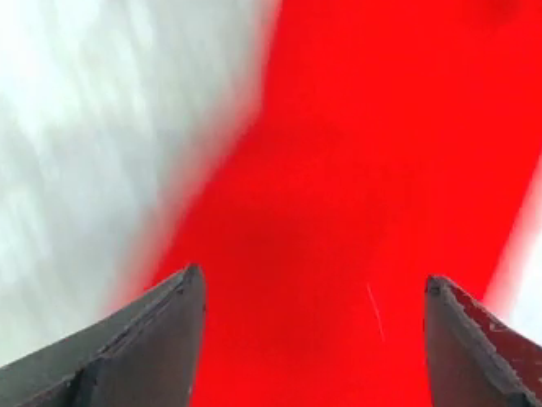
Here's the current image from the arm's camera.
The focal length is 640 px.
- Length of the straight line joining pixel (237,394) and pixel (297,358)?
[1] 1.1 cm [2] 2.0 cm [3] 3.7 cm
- 3
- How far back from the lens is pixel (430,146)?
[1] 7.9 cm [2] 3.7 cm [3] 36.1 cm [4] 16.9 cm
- 3
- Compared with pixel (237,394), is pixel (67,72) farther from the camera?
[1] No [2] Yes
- 1
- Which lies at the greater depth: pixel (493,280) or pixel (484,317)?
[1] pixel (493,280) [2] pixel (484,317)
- 1
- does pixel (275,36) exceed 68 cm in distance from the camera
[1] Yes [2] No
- 2
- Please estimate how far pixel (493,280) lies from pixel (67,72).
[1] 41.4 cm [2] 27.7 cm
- 2
